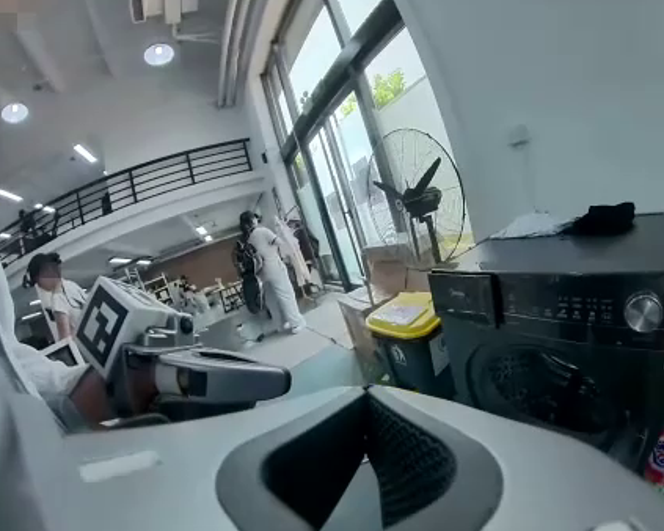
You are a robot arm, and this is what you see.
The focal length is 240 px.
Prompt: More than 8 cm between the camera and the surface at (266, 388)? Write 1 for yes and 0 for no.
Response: 1

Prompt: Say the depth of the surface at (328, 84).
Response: 236.7 cm.

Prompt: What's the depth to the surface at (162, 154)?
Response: 430.8 cm.

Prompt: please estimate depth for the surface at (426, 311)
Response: 103.1 cm.

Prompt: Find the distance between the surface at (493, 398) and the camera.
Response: 53.4 cm.

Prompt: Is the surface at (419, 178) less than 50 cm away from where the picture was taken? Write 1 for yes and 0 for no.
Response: 0

